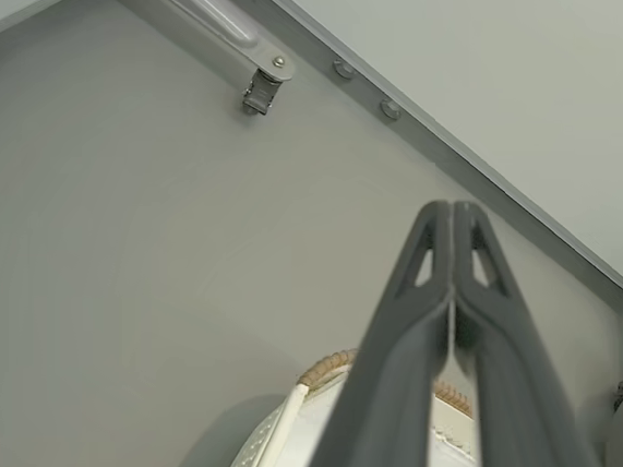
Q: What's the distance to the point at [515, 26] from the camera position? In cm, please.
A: 60.8cm
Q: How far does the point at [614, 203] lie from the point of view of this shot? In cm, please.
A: 72.7cm
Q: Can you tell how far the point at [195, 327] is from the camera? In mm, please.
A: 550mm
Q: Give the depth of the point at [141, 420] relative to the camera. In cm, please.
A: 49.6cm
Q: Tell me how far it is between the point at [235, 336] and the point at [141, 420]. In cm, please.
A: 10.9cm
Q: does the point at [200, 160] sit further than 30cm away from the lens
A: yes
